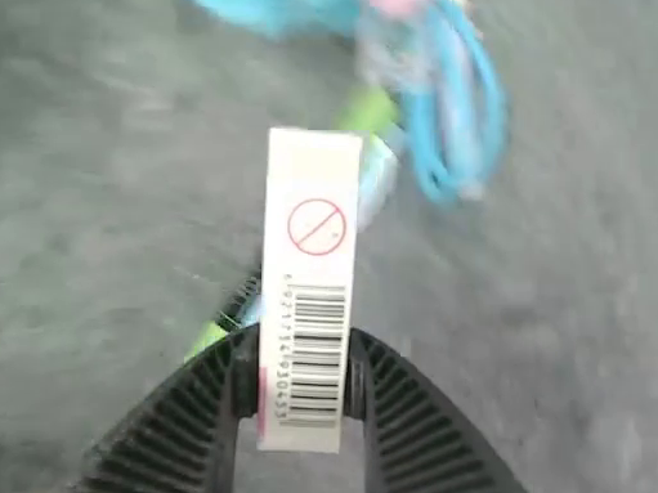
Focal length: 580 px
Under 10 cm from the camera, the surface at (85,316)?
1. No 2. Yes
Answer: 1.
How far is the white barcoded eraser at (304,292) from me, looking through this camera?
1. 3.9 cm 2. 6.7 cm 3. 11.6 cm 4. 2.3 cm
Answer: 3.
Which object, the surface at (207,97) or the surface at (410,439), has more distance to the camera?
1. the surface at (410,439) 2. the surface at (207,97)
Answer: 2.
